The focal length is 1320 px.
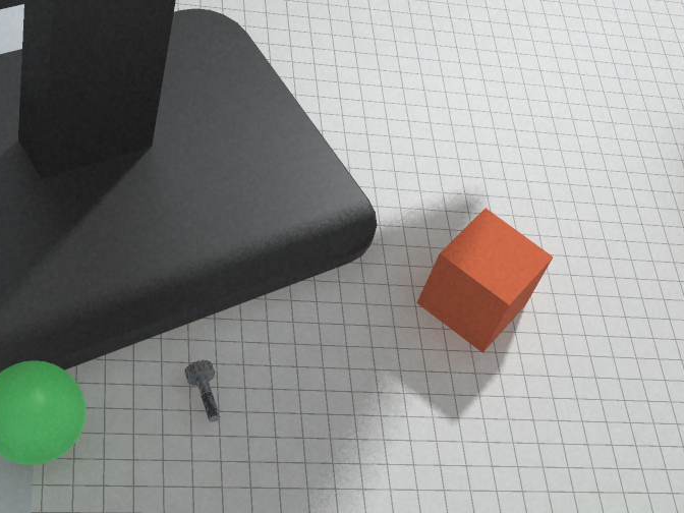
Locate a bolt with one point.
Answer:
[202,379]

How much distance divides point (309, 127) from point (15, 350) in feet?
0.624

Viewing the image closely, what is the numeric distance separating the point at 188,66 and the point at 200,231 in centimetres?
10.3

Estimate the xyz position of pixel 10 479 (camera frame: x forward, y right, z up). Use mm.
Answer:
(515, -128, -87)

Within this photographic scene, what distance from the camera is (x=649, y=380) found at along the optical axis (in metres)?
0.614

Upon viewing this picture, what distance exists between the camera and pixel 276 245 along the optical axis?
23.62 inches

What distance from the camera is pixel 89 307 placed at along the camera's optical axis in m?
0.558

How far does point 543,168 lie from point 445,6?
0.399 feet

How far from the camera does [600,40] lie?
29.74 inches

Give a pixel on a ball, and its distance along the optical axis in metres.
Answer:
(33,412), 0.492 metres

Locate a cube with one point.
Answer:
(483, 279)

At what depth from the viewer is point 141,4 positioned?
0.540 metres

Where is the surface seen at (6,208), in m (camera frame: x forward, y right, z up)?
(0.580, -0.146, 0.021)

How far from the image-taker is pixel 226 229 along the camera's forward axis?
599 millimetres

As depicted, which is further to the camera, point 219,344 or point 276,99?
point 276,99

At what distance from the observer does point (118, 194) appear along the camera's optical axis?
598mm

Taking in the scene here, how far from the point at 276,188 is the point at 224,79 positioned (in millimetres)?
71

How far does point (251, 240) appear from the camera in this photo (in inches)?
23.57

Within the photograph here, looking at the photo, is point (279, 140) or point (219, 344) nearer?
point (219, 344)
